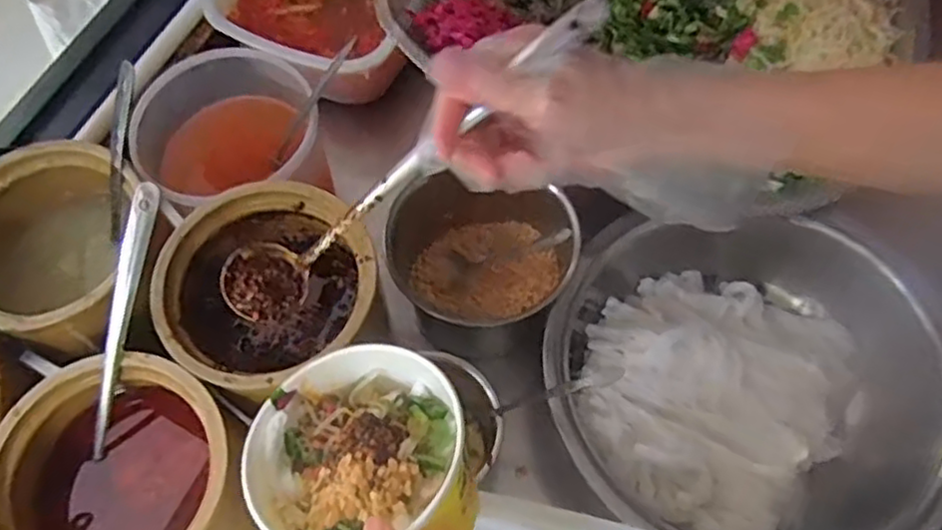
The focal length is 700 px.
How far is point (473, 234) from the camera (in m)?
0.554
